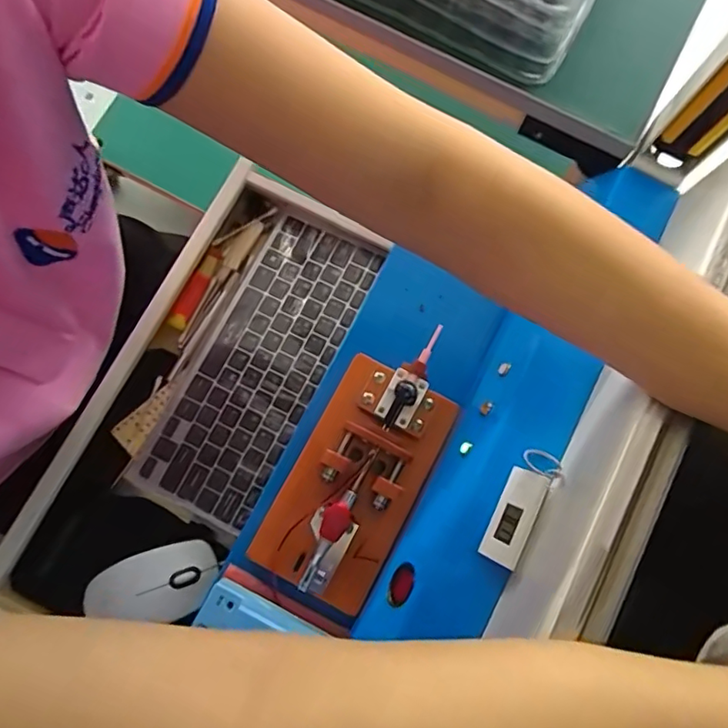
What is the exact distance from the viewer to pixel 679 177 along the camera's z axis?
0.365m

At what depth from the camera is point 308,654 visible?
21.4 centimetres

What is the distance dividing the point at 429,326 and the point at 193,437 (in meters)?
0.226

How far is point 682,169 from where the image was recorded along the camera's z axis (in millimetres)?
363

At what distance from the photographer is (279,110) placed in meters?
0.233

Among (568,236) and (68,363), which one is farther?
(68,363)

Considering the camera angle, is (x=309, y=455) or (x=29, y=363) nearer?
(x=29, y=363)

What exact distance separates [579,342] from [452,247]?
0.080 meters

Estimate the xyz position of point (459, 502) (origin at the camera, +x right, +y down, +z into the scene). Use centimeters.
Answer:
(6.1, 8.8, 34.1)

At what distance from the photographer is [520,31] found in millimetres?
341

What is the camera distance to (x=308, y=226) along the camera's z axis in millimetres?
510

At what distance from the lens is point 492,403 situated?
35.9 cm

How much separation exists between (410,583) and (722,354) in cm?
21.5

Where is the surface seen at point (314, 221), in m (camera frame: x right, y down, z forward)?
(-0.047, -0.135, 0.509)

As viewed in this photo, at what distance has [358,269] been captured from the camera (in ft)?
1.624

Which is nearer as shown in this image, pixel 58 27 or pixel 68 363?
pixel 58 27

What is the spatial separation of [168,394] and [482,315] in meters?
0.283

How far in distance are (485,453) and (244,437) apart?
218 millimetres

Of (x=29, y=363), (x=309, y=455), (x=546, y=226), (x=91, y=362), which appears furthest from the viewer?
(x=309, y=455)

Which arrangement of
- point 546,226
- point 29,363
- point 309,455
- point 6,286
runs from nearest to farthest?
1. point 546,226
2. point 6,286
3. point 29,363
4. point 309,455

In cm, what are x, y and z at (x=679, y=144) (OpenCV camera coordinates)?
(20.5, -14.3, 34.8)

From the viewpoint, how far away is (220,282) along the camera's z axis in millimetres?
500

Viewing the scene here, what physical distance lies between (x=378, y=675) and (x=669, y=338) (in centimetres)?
18.9
